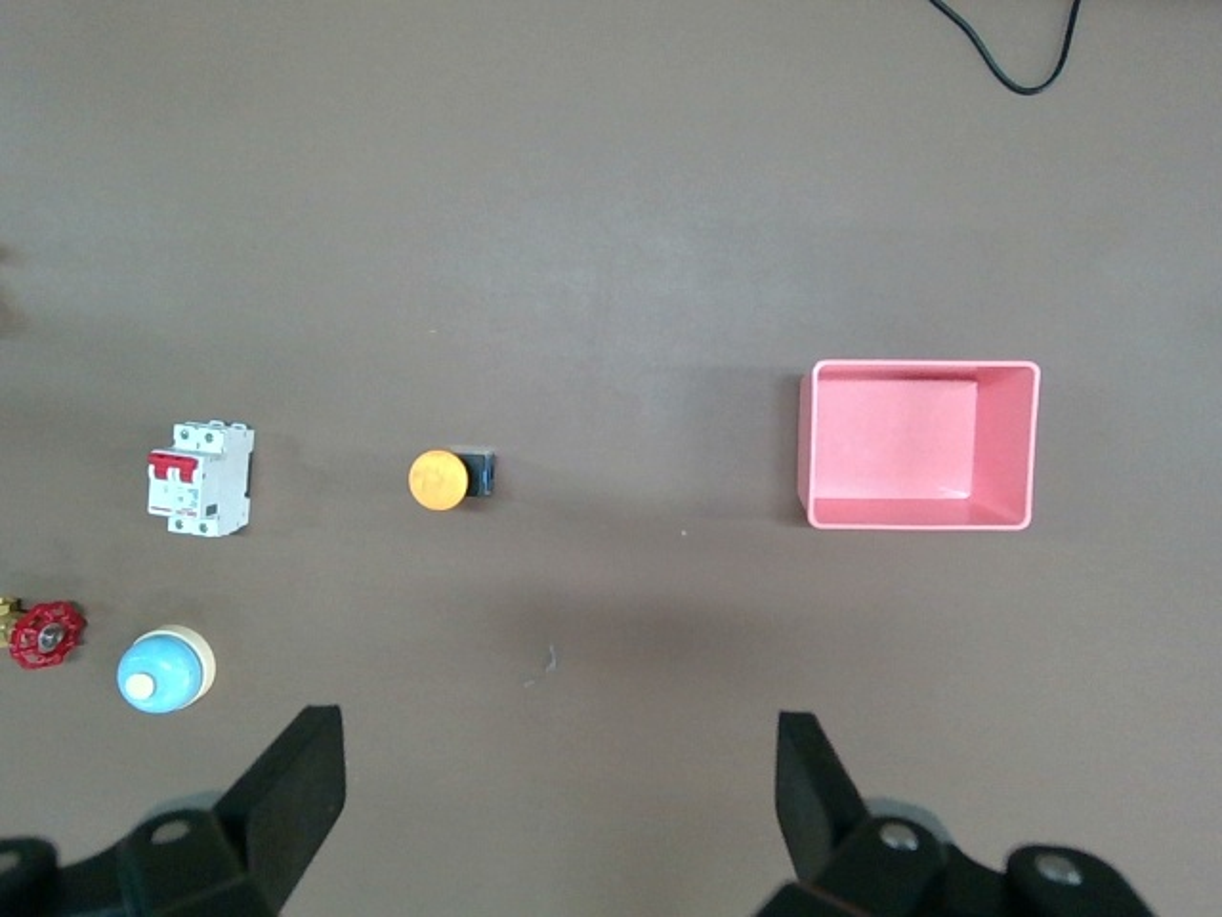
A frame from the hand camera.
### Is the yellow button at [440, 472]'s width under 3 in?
Yes.

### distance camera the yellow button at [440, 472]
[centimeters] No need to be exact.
47

